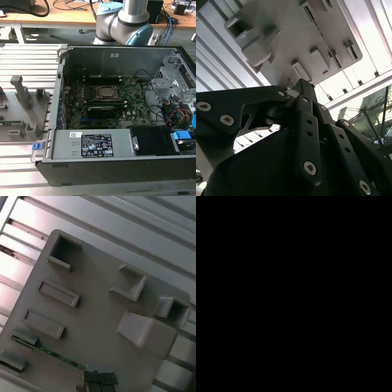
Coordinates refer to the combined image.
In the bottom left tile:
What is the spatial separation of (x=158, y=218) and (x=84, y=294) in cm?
15.3

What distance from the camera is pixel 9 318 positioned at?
1.165 ft

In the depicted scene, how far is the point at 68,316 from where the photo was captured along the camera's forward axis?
36.2 centimetres

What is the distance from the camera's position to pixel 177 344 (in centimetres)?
38.4

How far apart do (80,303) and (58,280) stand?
0.044 metres

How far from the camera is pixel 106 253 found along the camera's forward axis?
1.202ft

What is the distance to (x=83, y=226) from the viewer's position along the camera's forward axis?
37.5cm

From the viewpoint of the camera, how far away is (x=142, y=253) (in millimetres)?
379

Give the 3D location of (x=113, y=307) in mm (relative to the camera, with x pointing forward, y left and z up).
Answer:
(367, -21, -18)

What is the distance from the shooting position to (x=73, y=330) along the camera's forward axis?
0.363 m

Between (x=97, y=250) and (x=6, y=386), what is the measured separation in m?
0.228

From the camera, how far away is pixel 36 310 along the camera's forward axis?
1.171ft

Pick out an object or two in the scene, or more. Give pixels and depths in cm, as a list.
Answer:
- grey tray [97,309]: 36.5 cm

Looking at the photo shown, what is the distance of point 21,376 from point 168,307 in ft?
0.706

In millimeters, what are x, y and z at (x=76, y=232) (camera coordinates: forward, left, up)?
(370, 31, 88)
